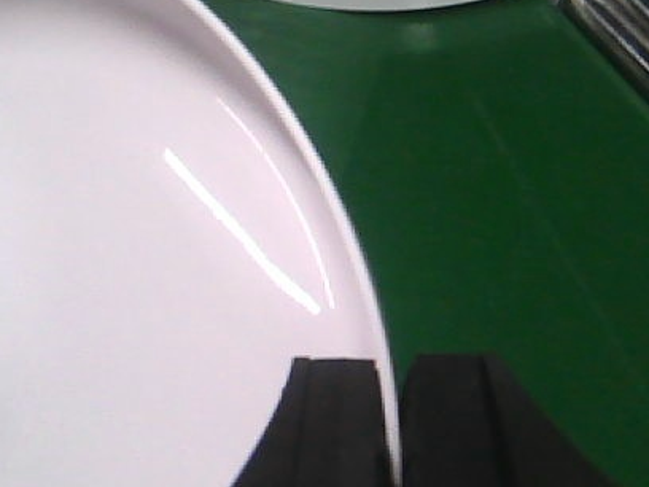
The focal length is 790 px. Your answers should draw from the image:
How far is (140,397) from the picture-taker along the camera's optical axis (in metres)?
0.15

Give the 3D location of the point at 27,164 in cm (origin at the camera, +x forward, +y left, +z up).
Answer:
(16.4, 5.9, 1.6)

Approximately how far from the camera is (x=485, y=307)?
0.46m

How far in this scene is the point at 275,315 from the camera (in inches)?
5.55

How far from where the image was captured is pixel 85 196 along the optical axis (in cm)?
15.9

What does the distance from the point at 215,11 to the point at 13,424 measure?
0.49 m

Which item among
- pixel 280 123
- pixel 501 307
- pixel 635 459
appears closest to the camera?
pixel 280 123

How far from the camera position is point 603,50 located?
567mm

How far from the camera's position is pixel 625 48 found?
0.56m

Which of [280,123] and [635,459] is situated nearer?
[280,123]

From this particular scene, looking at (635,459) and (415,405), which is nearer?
(415,405)

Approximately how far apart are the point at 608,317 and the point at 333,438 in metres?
0.39

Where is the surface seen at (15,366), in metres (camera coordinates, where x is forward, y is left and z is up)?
(0.161, 0.060, -0.024)

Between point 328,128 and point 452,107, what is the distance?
0.09 metres

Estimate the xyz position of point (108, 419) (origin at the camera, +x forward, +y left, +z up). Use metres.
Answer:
(0.153, 0.040, -0.033)

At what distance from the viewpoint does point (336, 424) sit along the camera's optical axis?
0.10m

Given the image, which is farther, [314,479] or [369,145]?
[369,145]

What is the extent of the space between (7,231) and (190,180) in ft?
0.14

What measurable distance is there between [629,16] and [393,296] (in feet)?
0.99

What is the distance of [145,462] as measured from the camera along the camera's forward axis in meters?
0.15

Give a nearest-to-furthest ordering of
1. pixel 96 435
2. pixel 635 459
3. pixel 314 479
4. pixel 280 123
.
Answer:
pixel 314 479 → pixel 280 123 → pixel 96 435 → pixel 635 459

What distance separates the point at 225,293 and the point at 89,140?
0.04 m

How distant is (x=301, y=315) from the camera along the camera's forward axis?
0.453ft
